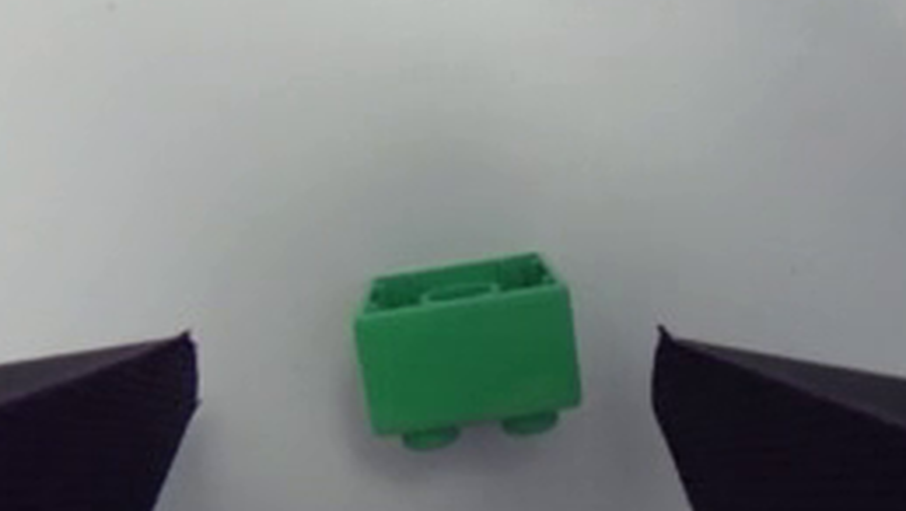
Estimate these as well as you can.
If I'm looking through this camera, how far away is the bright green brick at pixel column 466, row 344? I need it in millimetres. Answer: Approx. 121 mm
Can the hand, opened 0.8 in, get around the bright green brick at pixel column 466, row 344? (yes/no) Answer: No
